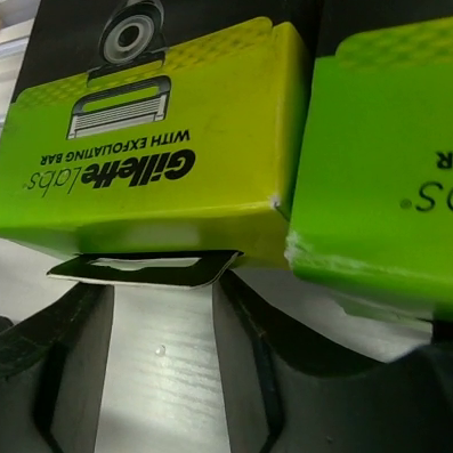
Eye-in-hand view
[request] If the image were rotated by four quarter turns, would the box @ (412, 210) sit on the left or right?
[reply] Right
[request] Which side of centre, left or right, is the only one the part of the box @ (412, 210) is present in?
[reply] Right
